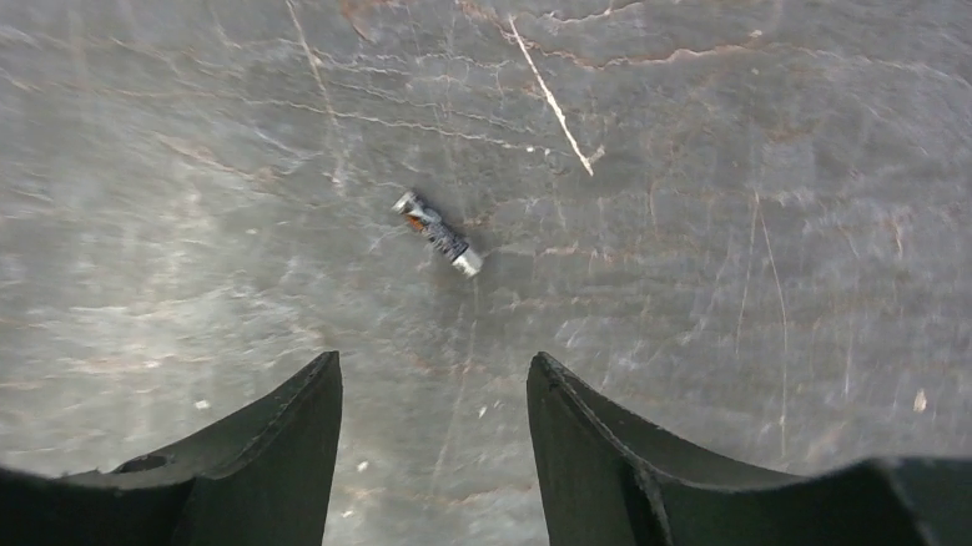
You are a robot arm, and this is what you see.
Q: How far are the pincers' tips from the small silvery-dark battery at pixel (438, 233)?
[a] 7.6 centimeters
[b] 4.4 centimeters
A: [a] 7.6 centimeters
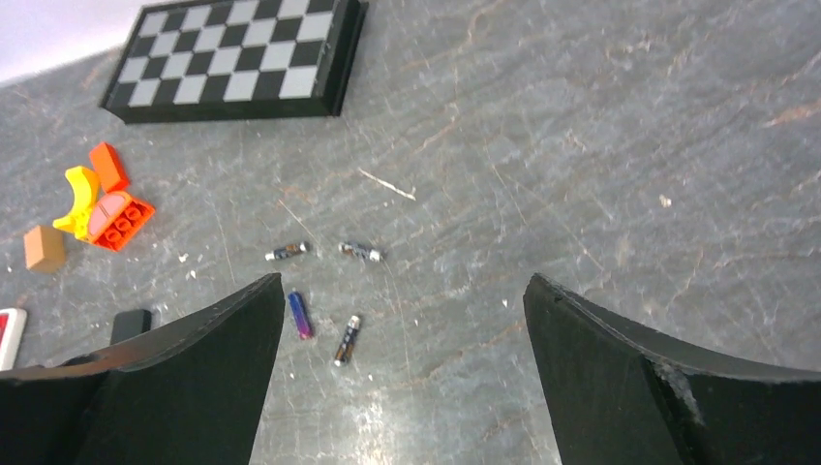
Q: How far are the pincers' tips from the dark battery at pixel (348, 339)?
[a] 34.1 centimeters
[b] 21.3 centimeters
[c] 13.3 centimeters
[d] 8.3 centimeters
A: [b] 21.3 centimeters
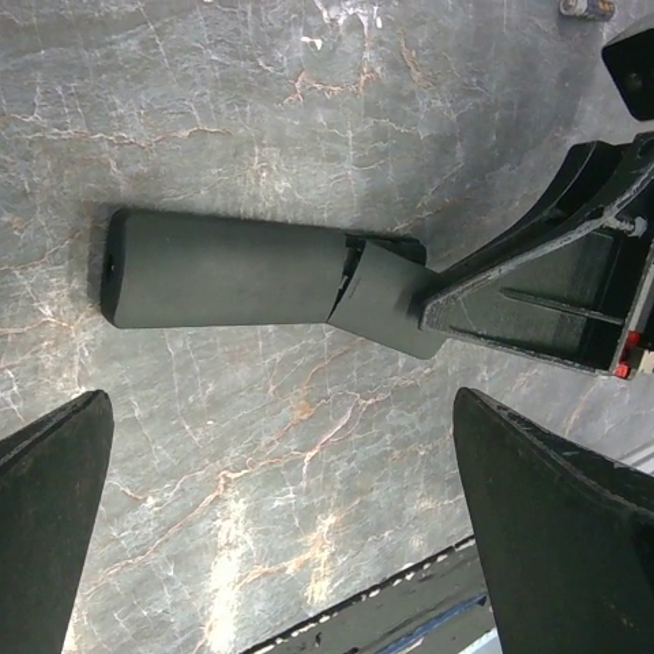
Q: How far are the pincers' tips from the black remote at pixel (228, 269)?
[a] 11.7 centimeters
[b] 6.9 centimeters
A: [b] 6.9 centimeters
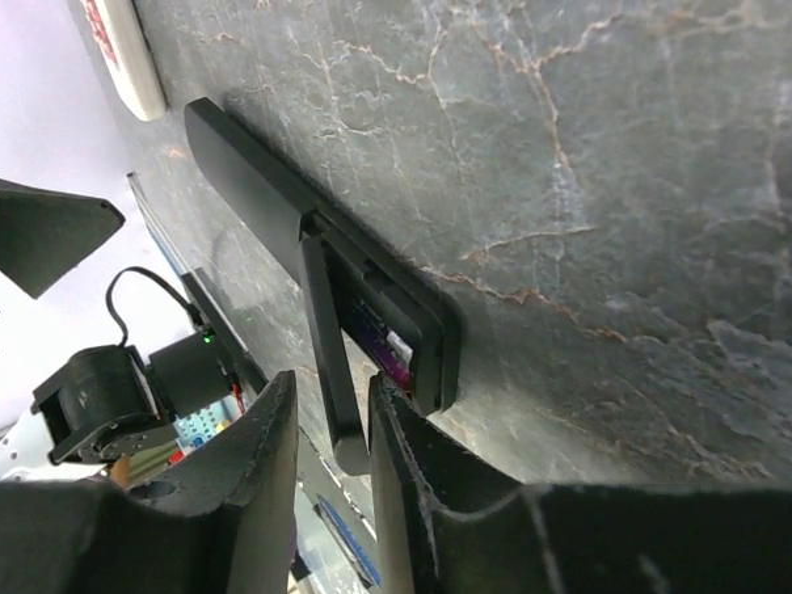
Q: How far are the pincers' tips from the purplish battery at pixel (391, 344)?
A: 2.1 centimeters.
